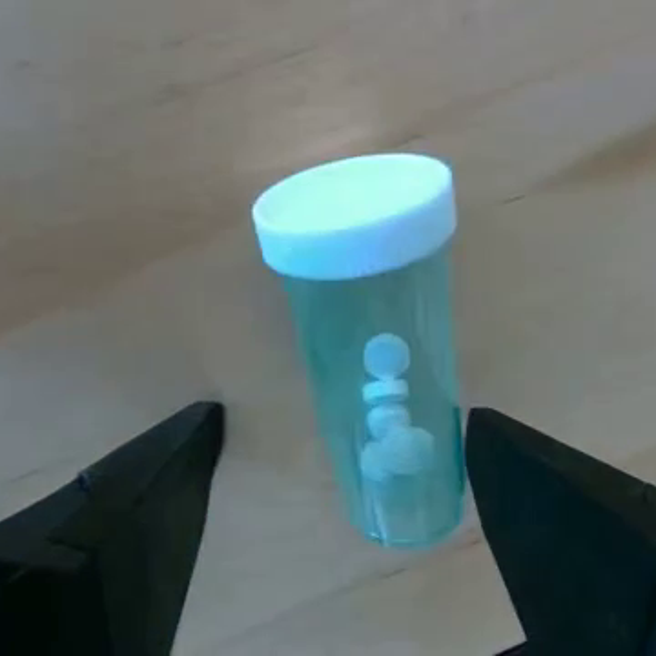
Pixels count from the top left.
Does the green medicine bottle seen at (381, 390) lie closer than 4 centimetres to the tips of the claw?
Yes

